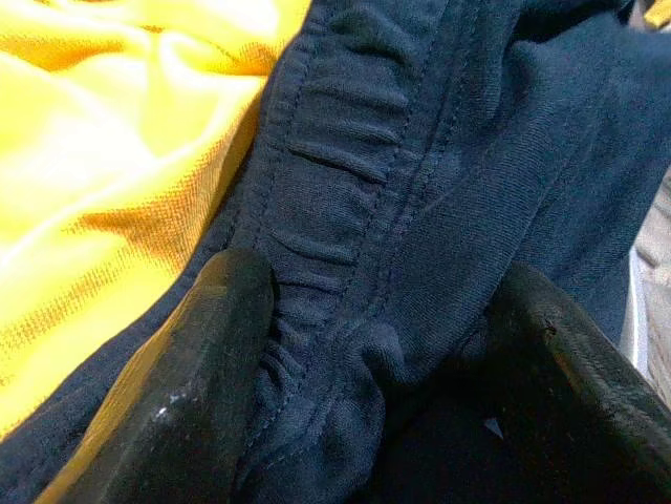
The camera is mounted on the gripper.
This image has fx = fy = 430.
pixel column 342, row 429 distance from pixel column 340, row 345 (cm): 1.7
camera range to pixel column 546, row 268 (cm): 10.4
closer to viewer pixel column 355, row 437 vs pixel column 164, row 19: pixel column 355, row 437
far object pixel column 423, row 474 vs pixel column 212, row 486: pixel column 423, row 474
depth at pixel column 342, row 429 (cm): 8.4
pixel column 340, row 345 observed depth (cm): 9.2
